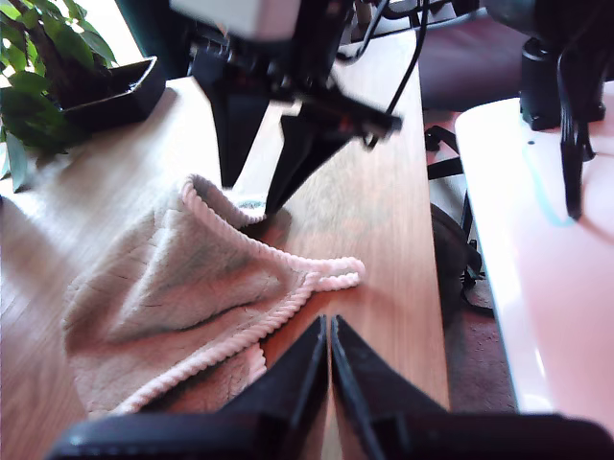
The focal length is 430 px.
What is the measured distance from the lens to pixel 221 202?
30.5 centimetres

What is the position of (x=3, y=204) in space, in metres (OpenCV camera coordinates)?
(-0.377, -0.037, 0.529)

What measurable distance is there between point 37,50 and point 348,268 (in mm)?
526

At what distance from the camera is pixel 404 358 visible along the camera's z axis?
25.0 centimetres

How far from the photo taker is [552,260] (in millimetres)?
274

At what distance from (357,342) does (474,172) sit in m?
0.29

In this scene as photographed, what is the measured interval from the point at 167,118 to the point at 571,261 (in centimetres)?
51.6

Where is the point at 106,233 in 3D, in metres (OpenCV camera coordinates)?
(-0.201, -0.002, 0.423)

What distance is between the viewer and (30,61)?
565 mm

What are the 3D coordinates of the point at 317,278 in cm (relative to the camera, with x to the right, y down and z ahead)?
(0.2, 3.1, 30.8)

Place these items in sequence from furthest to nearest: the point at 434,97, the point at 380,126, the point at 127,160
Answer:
the point at 434,97
the point at 127,160
the point at 380,126

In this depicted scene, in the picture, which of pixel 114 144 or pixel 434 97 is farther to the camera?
pixel 434 97

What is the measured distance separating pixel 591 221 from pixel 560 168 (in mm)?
60

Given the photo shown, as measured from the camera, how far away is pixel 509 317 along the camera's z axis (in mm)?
257

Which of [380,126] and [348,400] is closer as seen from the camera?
[348,400]

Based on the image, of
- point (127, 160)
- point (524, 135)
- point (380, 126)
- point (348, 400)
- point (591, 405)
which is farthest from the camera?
point (127, 160)

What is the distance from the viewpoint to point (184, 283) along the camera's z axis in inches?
11.08

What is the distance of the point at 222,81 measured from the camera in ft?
0.93

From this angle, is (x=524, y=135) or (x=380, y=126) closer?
(x=380, y=126)

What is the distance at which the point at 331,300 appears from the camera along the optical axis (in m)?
0.29

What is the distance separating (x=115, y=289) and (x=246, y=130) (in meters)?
0.14

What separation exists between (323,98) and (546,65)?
192mm

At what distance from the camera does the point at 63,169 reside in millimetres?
560
